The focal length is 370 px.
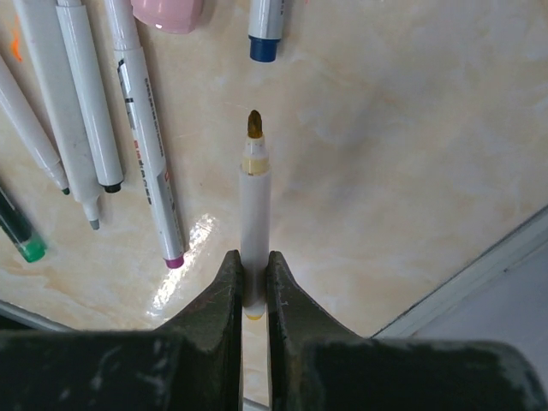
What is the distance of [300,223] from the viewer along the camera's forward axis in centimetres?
16.9

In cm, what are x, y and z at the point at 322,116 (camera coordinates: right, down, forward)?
(1.8, -3.3, 13.9)

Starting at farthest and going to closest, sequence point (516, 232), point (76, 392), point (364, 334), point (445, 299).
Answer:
point (364, 334) → point (445, 299) → point (516, 232) → point (76, 392)

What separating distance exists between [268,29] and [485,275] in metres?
0.150

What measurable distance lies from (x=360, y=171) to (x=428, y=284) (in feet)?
0.249

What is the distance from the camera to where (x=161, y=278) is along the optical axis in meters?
0.197

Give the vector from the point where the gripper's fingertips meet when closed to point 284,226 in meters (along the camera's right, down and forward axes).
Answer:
(0.011, -0.012, 0.022)

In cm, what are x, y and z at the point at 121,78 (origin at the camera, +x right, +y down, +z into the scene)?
(-5.4, -4.5, 13.0)

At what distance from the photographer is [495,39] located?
120 mm

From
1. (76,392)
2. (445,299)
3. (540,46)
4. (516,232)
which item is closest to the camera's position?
(76,392)

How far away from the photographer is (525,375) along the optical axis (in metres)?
0.033

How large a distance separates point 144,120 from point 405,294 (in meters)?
0.149

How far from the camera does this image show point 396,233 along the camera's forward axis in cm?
16.8

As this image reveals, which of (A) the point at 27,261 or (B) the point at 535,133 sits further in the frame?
(A) the point at 27,261

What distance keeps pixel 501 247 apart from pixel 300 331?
13.6 cm

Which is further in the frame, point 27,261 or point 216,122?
point 27,261

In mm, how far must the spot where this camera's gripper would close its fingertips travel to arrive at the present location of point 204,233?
40

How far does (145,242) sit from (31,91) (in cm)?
8.1

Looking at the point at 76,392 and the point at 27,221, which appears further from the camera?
the point at 27,221

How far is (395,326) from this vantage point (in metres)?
0.206

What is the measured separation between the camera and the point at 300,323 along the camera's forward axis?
79mm

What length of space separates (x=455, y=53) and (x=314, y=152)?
59mm

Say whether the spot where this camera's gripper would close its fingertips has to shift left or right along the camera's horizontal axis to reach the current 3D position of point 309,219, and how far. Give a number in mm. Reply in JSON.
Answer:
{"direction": "right", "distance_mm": 22}

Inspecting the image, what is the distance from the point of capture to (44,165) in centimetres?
15.3

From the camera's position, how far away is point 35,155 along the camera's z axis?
150mm

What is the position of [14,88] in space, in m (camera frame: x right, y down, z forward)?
(-0.098, -0.044, 0.137)

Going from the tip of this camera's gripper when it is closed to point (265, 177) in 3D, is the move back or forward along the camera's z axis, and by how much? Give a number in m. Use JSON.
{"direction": "back", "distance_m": 0.048}
